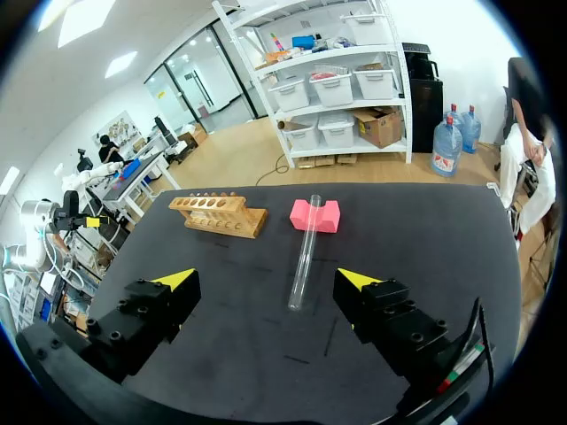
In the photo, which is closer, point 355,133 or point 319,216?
point 319,216

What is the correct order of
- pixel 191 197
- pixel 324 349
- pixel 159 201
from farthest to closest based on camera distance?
1. pixel 159 201
2. pixel 191 197
3. pixel 324 349

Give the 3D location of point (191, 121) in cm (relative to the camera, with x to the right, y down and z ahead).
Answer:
(-210.1, -220.9, 420.3)

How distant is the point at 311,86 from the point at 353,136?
0.557 meters

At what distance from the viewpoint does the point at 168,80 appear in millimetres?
3372

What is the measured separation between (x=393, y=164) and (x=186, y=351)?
176.2 centimetres

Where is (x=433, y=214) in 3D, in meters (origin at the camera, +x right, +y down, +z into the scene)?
(0.290, 0.015, 0.244)

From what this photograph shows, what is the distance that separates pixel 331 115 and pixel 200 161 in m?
2.369

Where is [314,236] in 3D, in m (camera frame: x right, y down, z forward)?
(0.068, 0.050, 0.299)

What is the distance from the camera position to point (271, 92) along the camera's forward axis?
1.291 m

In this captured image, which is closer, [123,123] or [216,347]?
[216,347]

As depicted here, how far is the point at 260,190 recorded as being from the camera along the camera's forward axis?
47.2 centimetres

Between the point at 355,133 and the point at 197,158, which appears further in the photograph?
the point at 197,158

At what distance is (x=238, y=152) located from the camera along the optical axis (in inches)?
104.26

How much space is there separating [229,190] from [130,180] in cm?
153.3

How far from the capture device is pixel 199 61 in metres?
2.976

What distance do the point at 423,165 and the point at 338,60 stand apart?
1189 mm

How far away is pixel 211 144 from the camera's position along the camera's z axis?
11.306 feet

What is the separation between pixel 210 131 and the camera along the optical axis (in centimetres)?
416.8

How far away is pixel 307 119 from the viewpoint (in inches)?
62.80

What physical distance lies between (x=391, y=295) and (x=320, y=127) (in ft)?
5.142

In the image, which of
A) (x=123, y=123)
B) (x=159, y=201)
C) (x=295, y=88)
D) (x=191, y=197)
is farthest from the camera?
(x=123, y=123)

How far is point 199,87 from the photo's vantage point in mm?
3480
